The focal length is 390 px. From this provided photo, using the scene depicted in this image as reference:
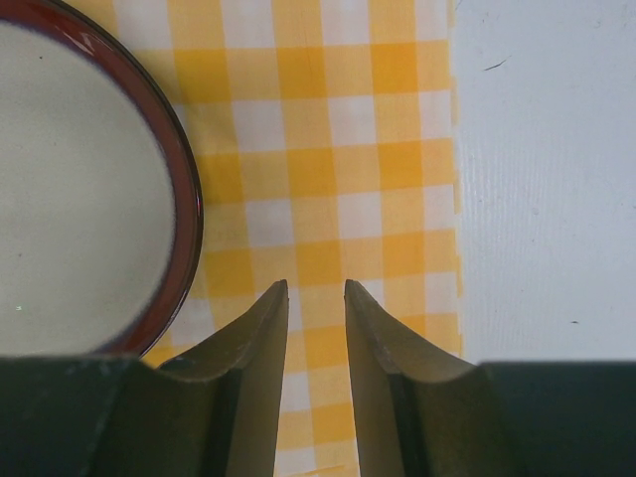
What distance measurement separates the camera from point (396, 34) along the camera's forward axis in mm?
203

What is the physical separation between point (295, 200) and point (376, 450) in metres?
0.157

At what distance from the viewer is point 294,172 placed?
0.687 feet

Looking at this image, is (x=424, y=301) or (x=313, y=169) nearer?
(x=313, y=169)

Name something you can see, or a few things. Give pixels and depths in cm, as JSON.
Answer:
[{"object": "plate", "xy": [79, 199], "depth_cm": 19.3}, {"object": "cloth", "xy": [328, 129], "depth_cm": 20.7}]

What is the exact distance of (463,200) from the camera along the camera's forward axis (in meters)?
0.228

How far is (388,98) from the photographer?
0.685 ft

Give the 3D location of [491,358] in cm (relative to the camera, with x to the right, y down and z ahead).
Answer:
(11.2, 7.5, 25.1)

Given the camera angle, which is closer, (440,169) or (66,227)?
(66,227)

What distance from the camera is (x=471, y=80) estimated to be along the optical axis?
0.215 meters

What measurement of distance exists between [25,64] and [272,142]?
11.8 centimetres

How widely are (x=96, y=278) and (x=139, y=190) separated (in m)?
0.052

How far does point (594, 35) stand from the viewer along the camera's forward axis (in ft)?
0.722

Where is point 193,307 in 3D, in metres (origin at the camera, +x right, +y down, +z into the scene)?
(-0.070, 0.036, 0.216)

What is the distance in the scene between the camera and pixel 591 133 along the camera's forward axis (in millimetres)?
231

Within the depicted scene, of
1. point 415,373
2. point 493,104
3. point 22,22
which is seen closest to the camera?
point 415,373

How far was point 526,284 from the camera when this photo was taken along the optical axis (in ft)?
0.801

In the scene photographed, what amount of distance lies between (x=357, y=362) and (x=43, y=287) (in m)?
0.180
